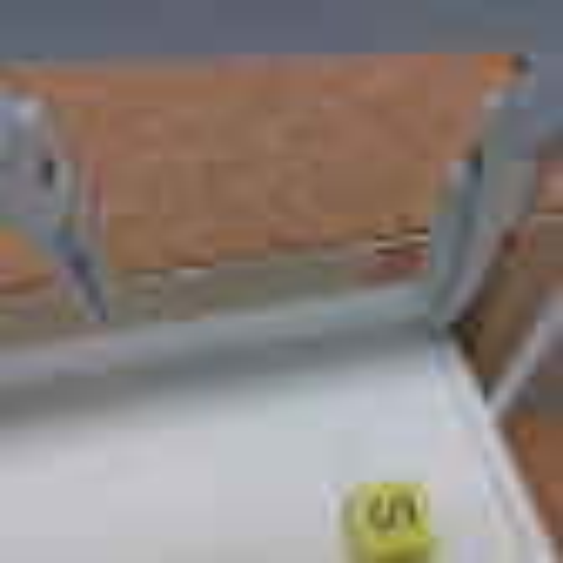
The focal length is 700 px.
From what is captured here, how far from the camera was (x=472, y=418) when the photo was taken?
16.36 inches

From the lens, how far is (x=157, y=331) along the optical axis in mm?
393

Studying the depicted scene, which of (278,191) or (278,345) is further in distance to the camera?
(278,345)

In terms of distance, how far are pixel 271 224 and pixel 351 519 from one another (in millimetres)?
148

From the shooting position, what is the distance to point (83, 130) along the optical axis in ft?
1.226

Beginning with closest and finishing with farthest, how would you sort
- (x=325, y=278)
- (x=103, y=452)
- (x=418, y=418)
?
(x=325, y=278), (x=103, y=452), (x=418, y=418)

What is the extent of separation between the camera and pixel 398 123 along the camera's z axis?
1.308 ft

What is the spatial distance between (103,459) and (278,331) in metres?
0.121

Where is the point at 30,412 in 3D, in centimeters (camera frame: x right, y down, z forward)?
(-14.3, 7.2, 39.4)

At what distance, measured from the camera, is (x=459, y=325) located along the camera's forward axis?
469 mm

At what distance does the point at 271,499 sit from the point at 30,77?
0.267m

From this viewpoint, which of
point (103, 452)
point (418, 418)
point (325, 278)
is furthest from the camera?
point (418, 418)

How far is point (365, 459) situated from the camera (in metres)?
0.392

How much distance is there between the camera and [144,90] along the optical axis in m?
0.398

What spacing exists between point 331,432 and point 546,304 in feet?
0.514

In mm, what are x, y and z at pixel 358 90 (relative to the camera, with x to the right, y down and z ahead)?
(41, -113, 414)

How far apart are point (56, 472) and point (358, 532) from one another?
0.161 m

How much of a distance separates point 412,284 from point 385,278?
0.175 feet

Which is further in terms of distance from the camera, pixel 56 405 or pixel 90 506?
pixel 56 405

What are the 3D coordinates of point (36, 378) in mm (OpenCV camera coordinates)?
(-140, 54, 397)

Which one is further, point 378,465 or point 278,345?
point 278,345

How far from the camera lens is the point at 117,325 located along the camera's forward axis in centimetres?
34.5

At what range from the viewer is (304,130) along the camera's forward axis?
38.8cm
